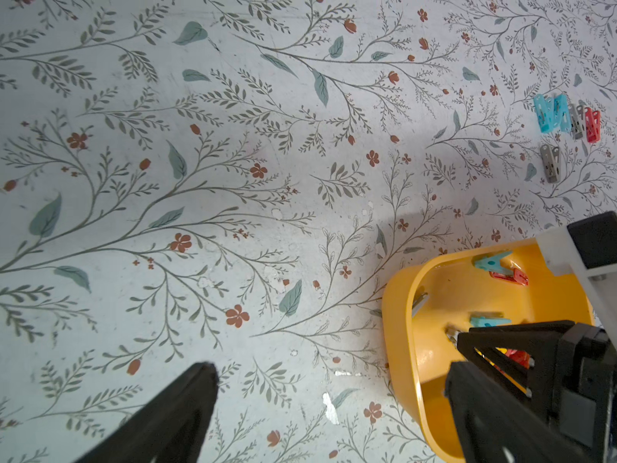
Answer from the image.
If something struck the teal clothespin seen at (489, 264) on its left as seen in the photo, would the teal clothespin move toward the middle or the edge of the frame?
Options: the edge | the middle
the edge
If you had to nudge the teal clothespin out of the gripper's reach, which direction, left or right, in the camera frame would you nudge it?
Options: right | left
right
